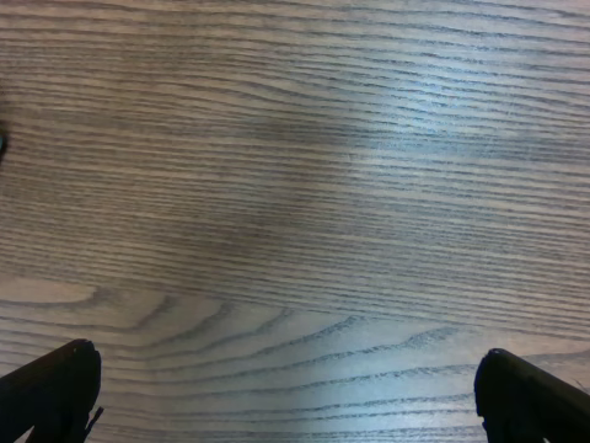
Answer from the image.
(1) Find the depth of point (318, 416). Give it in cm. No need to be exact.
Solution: Close to 21 cm.
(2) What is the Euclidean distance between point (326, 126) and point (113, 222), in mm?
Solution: Approximately 117 mm.
